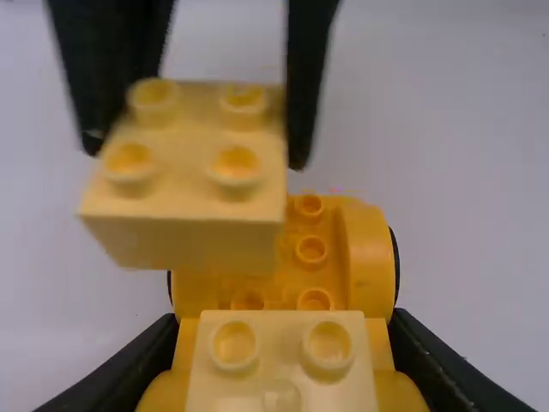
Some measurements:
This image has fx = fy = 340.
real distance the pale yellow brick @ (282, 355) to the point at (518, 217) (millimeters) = 117
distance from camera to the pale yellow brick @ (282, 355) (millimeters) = 62
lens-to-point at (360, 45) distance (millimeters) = 222
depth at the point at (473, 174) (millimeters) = 145
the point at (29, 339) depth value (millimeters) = 106
